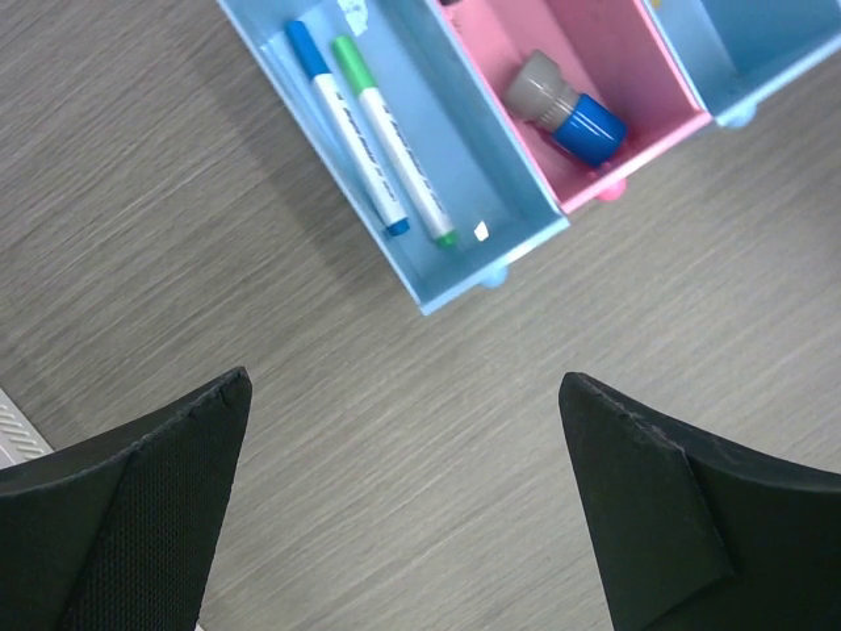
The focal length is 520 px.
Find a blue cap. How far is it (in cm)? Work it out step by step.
Pixel: (591, 134)
Opposite edges: (569, 116), (615, 150)
Size in pixels = √((615 − 569)² + (150 − 116)²) = 57 px
Actual size ≈ 3.0 cm
Distance = focal length × actual size ÷ size in pixels = 520 × 3.0 ÷ 57 = 27.4 cm
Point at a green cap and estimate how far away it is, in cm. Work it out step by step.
Pixel: (358, 72)
Opposite edges: (339, 38), (366, 88)
Size in pixels = √((366 − 339)² + (88 − 38)²) = 57 px
Actual size ≈ 3.0 cm
Distance = focal length × actual size ÷ size in pixels = 520 × 3.0 ÷ 57 = 27.4 cm
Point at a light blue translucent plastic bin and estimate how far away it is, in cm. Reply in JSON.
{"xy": [501, 204], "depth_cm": 29.1}
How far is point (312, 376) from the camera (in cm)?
30.5
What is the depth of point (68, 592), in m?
0.070
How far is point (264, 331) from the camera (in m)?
0.300
